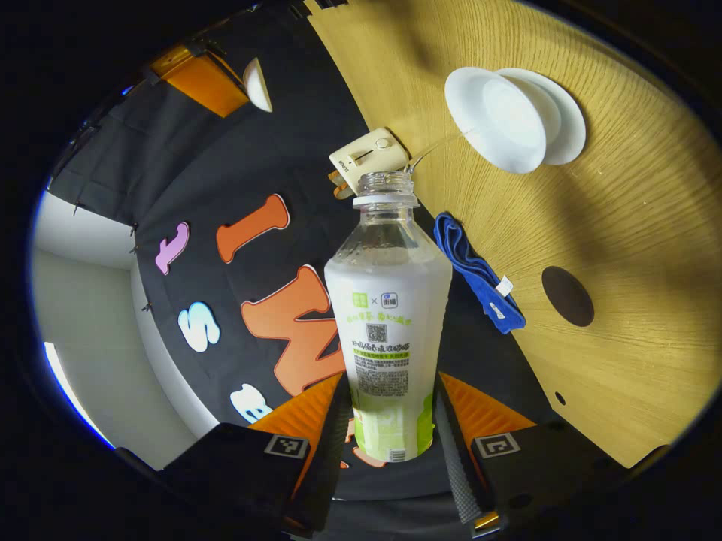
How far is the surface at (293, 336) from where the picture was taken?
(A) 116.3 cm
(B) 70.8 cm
B
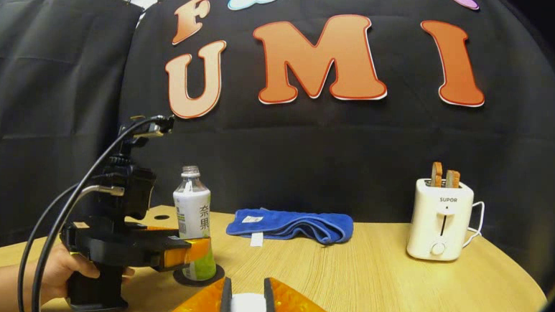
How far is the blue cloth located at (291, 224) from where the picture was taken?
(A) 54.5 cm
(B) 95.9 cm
A
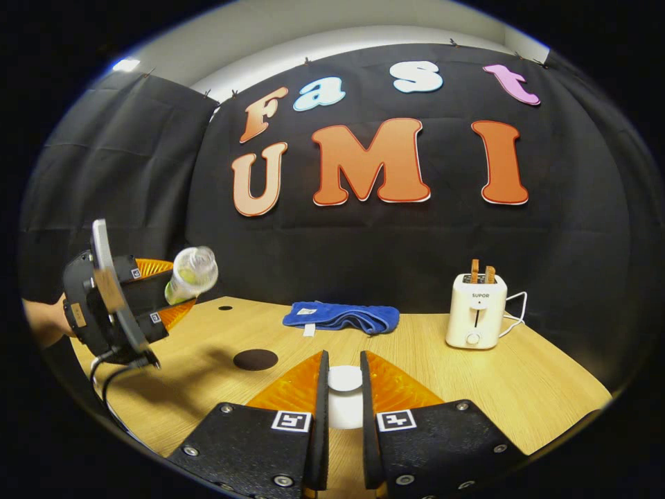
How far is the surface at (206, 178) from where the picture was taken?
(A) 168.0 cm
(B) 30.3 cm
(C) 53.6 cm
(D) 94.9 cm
D
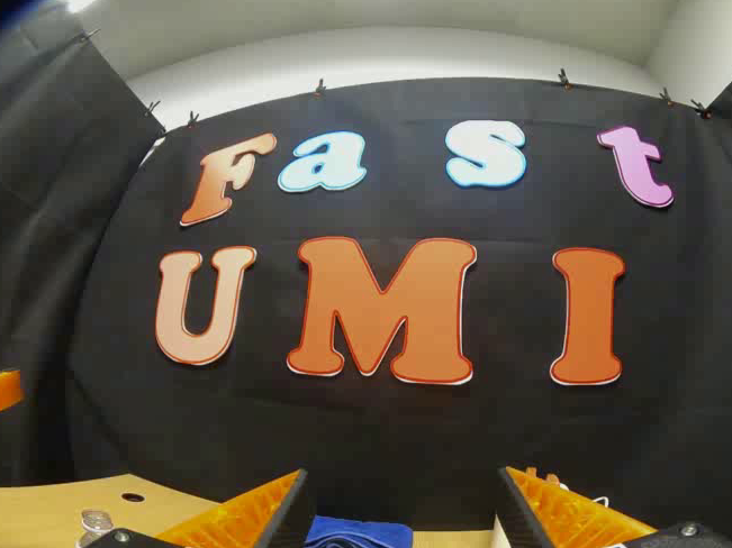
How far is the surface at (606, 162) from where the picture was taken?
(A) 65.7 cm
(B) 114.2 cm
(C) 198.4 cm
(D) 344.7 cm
A
